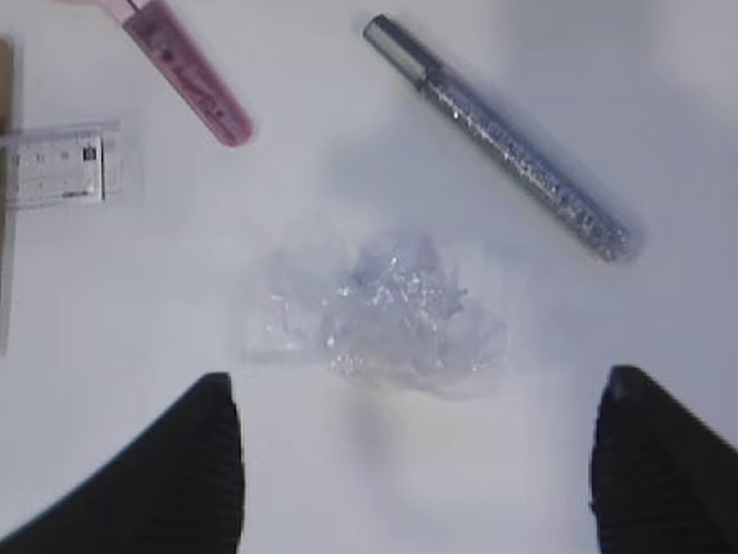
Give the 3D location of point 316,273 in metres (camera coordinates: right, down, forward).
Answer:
(-0.020, -0.001, 0.318)

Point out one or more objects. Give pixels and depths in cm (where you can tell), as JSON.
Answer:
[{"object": "silver glitter glue pen", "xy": [501, 137], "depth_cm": 29.3}, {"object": "crumpled plastic sheet", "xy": [386, 311], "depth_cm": 31.2}, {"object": "pink scissors", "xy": [143, 12], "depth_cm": 32.9}, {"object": "clear ruler", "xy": [2, 168]}]

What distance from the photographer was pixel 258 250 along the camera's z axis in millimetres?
322

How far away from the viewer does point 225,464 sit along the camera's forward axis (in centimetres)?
11.1

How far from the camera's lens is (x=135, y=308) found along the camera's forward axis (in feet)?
1.087

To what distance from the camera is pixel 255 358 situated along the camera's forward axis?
0.321 meters

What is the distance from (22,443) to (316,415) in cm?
11.9

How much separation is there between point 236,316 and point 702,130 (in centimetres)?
18.9

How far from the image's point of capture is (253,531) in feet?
1.049

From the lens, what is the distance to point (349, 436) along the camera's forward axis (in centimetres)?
31.4

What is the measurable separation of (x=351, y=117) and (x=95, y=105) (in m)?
0.106

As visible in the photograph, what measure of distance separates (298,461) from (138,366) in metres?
0.074

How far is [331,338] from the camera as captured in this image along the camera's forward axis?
1.036ft

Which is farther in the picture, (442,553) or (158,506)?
(442,553)

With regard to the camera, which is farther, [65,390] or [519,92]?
[65,390]

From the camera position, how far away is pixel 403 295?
0.311 meters

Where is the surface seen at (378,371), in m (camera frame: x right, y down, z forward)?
(0.004, 0.036, 0.312)

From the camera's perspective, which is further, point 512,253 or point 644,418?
point 512,253
